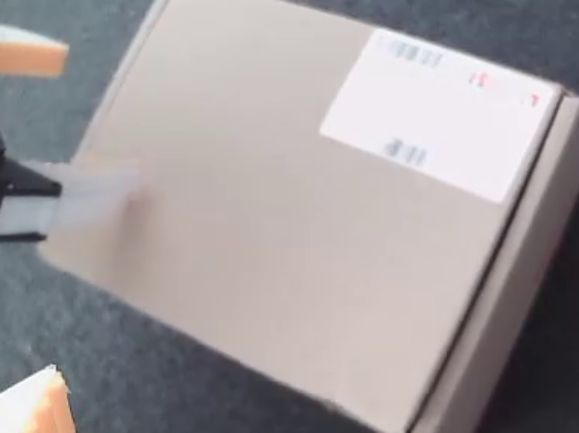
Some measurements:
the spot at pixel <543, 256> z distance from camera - 0.311 m
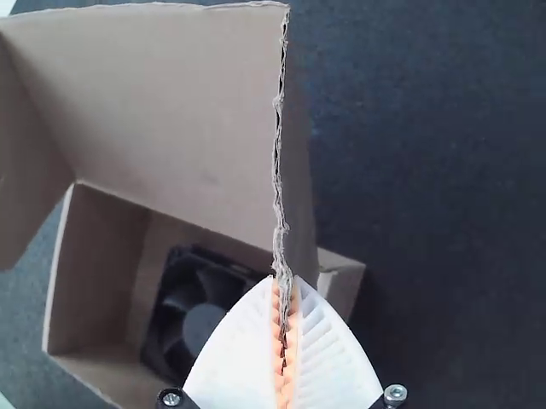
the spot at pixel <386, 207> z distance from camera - 0.291 m
